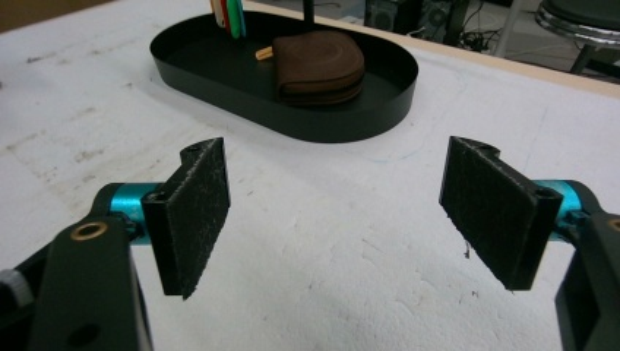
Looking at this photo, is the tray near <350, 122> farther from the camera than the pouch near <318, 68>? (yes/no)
no
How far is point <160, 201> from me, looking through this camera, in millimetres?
~72 mm
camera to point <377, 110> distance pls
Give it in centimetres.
~24.2 cm
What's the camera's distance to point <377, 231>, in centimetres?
~19.5 cm
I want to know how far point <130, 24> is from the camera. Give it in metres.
~0.476 m
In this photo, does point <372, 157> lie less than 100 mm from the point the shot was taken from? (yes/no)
no
